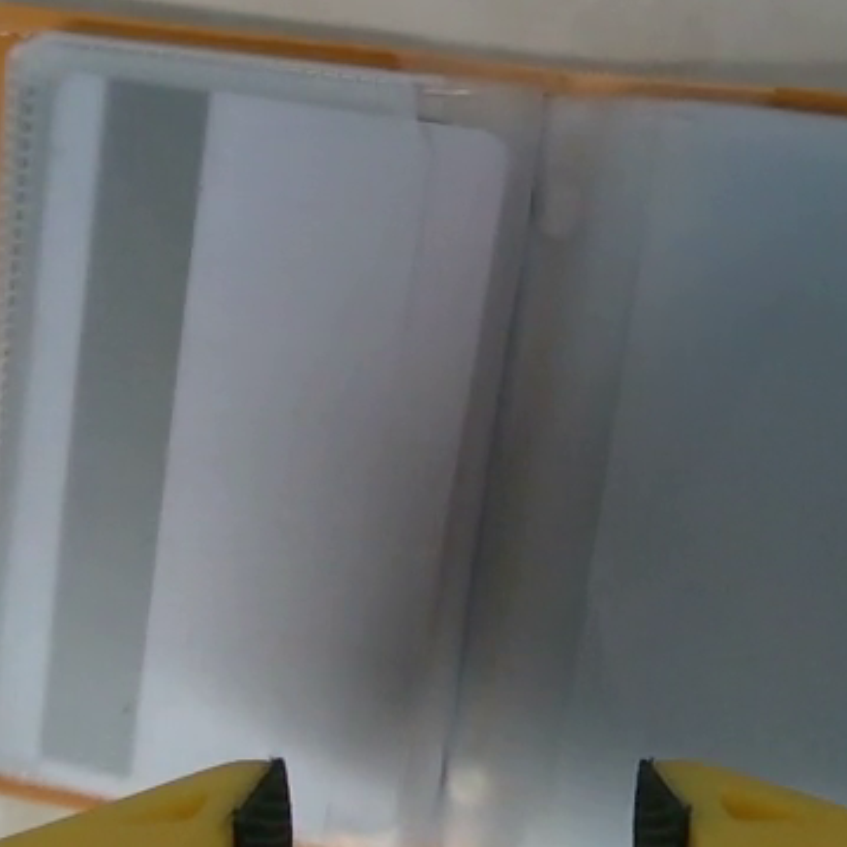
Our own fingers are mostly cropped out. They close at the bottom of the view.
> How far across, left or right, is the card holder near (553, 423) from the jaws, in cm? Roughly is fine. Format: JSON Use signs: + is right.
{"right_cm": 1}
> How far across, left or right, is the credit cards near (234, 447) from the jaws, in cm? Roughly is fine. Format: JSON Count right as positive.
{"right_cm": -3}
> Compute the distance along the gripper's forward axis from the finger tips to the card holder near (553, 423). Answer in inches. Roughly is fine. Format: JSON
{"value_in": 1}
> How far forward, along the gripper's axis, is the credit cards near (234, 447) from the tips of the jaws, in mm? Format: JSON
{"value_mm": 32}
